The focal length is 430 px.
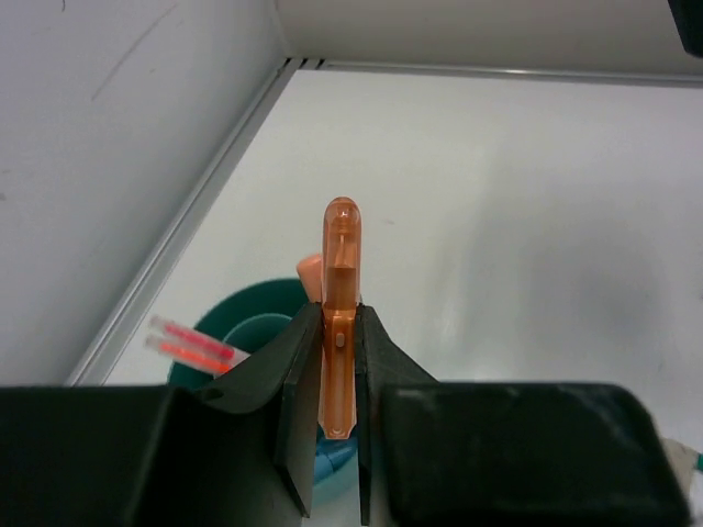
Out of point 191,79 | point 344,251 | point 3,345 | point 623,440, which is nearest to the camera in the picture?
point 623,440

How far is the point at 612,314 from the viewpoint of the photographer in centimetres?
36.9

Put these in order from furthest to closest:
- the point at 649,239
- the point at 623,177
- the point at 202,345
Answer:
the point at 623,177 → the point at 649,239 → the point at 202,345

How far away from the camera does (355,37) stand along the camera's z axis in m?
0.698

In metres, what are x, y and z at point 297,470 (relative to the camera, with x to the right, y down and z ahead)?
(-0.012, 0.042, 0.086)

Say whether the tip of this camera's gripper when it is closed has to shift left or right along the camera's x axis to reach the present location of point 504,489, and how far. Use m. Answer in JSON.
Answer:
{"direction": "right", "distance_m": 0.017}

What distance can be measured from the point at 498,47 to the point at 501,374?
51.9 centimetres

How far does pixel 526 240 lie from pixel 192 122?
0.434 metres

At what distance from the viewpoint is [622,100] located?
0.522 metres

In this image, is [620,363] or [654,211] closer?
[620,363]

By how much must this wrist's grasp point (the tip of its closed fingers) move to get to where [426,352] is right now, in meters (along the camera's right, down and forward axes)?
(0.068, 0.058, 0.222)

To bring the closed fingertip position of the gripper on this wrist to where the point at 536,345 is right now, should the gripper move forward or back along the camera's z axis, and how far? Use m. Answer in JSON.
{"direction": "forward", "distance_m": 0.213}

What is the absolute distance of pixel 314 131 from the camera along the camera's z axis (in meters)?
0.566

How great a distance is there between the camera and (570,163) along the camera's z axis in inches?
18.71

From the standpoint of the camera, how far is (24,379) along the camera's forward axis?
395mm

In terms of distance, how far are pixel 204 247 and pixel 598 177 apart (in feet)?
1.423

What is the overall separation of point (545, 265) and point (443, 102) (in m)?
0.275

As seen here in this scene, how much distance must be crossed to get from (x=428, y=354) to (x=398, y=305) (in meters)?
0.055

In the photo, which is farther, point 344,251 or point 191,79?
point 191,79

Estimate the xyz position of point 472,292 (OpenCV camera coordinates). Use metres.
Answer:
(0.109, 0.027, 0.399)

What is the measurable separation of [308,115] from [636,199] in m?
0.407

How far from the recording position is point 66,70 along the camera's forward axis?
39.2cm

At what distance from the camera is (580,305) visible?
0.378m

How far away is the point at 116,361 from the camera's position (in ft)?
1.363

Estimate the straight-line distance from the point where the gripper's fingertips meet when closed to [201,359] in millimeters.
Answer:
131

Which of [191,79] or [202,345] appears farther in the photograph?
[191,79]

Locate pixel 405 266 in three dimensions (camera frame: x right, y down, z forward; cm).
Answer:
(4.9, 0.2, 42.6)
